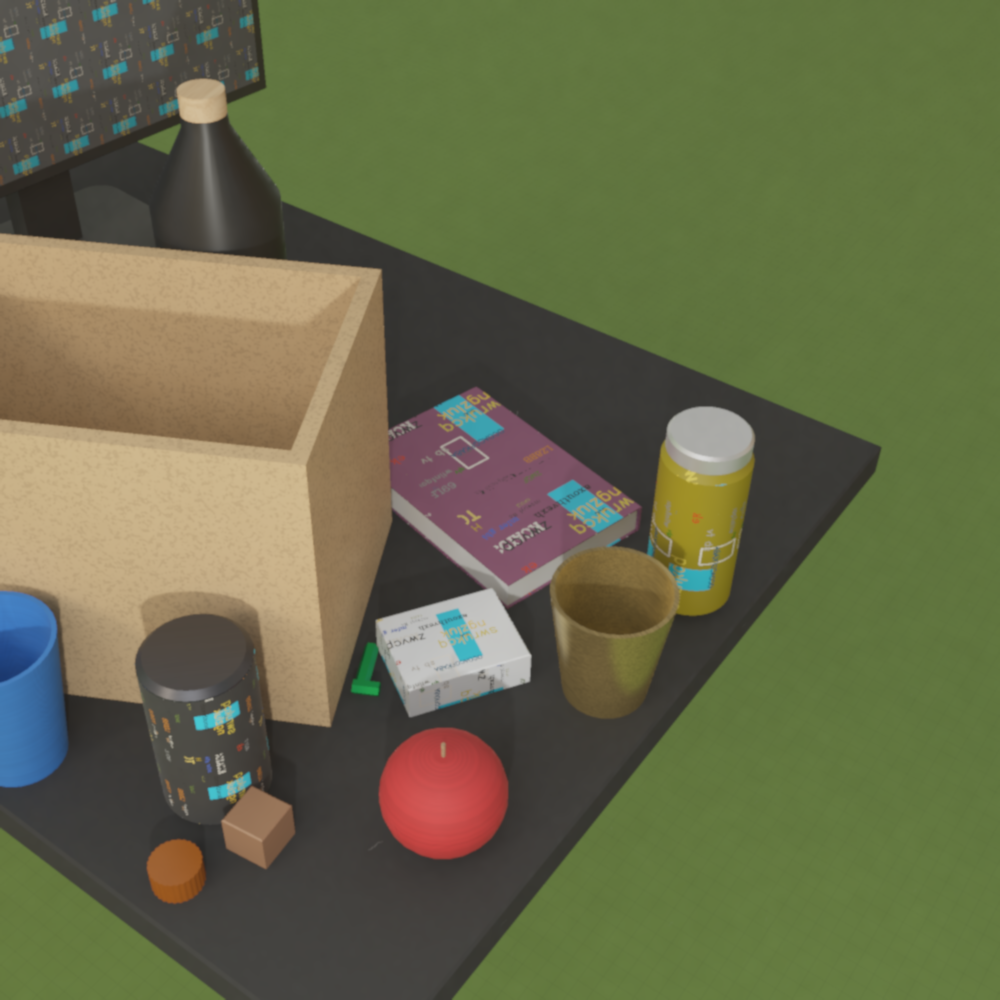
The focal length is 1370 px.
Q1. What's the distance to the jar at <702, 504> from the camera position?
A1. 34.9 inches.

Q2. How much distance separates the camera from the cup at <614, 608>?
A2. 35.7 inches.

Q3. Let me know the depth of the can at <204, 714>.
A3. 29.6 inches.

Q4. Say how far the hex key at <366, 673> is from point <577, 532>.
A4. 7.5 inches.

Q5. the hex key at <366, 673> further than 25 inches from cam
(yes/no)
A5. Yes.

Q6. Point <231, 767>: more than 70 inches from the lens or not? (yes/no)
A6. No.

